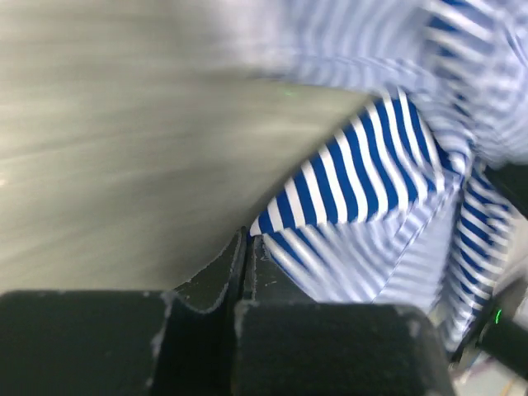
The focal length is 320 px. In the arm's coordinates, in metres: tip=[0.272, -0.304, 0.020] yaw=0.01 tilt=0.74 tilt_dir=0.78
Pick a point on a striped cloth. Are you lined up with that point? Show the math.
Striped cloth: pixel (393, 216)
Where the gripper would land, going straight down: (240, 230)
Offset right in the picture: about 0.100 m
Offset up in the picture: about -0.012 m (as if seen from straight overhead; perspective puts the point's pixel above the landing spot)
Picture right, in the arm's axes = (cos(yaw), sin(yaw)) = (cos(0.01), sin(0.01)) = (1.000, 0.010)
Picture up, in the arm's axes = (-sin(yaw), cos(yaw)) = (-0.010, 1.000)
Move = offset right * picture right + offset up * picture up = 0.100 * (1.000, 0.010) + (-0.012) * (-0.010, 1.000) = (0.100, -0.011) m
Goal = tip + move = (0.272, -0.304) + (0.100, -0.011) = (0.372, -0.315) m
Length of the move = sqrt(0.100^2 + (-0.011)^2) = 0.101 m
Lined up (within 0.02 m)? 0.101 >= 0.02, so no
